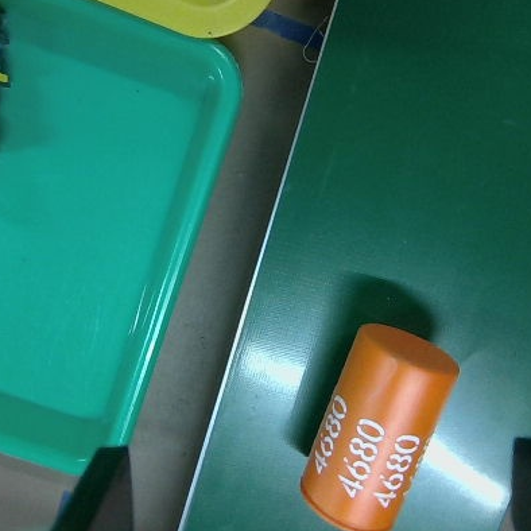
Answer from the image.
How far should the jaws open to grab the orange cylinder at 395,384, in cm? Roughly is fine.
roughly 4 cm

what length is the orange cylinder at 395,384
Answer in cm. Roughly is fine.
roughly 9 cm

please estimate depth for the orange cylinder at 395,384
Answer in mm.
roughly 250 mm

